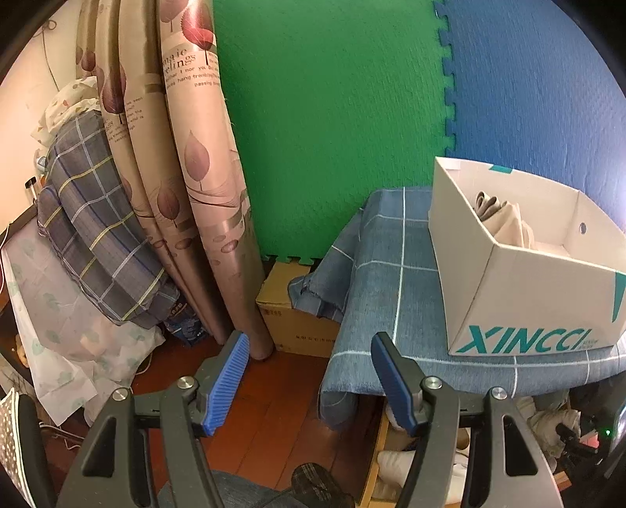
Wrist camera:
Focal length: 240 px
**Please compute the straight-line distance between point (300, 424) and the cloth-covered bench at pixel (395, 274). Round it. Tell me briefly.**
Between point (300, 424) and the cloth-covered bench at pixel (395, 274), the distance is 21 in.

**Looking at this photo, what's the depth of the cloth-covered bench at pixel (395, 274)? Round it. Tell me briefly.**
The distance from the camera to the cloth-covered bench at pixel (395, 274) is 11 in.

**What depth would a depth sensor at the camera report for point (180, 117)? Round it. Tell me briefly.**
Point (180, 117) appears at a camera distance of 12 in.

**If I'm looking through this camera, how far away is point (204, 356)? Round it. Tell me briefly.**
Along the camera's viewing axis, point (204, 356) is 31 in out.

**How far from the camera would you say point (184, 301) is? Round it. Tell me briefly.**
Along the camera's viewing axis, point (184, 301) is 28 in out.

